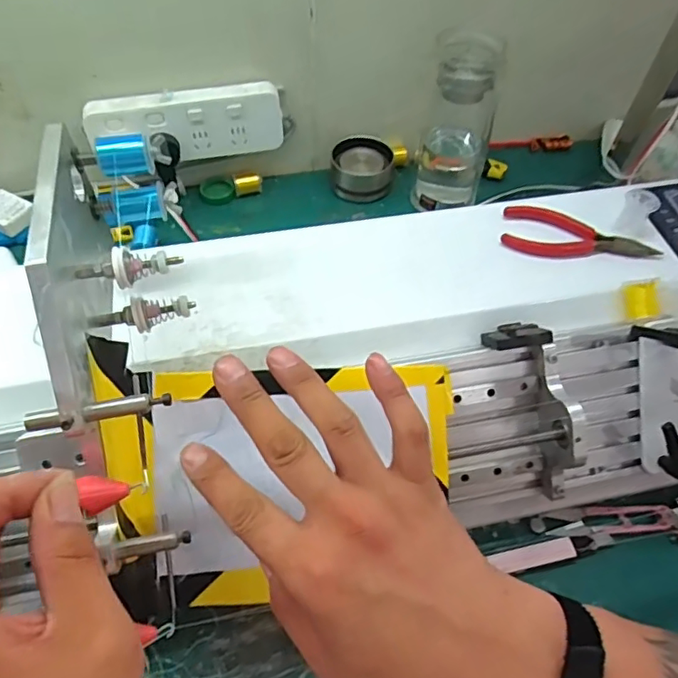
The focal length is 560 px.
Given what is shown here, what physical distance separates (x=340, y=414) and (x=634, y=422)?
27.8 centimetres

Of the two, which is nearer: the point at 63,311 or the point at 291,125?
the point at 63,311

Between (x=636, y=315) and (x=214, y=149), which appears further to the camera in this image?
(x=214, y=149)

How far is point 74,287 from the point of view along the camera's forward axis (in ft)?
1.032

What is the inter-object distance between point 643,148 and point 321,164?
370 millimetres

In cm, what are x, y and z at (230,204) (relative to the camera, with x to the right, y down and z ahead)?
(-13.2, -16.4, 68.5)

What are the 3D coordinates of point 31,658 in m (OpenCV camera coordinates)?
(-0.111, 0.116, 0.204)

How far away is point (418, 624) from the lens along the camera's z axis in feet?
0.851

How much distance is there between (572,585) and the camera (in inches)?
16.91

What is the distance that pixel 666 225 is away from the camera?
1.571ft

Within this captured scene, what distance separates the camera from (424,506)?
28.5cm

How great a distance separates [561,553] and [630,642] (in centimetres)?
15.5

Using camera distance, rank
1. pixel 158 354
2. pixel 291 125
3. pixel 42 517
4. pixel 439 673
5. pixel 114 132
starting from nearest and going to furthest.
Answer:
pixel 42 517, pixel 439 673, pixel 158 354, pixel 114 132, pixel 291 125

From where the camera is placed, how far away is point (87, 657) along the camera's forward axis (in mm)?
213

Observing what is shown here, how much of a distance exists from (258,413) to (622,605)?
335 mm

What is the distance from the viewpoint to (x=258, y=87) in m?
0.608

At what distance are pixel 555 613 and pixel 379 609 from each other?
93 millimetres

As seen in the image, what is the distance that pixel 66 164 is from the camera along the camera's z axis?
0.334 meters

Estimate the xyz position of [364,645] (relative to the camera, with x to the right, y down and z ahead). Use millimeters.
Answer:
(12, 140, 258)

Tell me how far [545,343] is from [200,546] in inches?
10.65

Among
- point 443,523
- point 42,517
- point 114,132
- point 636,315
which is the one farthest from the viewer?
point 114,132

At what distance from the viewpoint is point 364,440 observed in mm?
286

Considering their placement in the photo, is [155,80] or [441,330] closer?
[441,330]
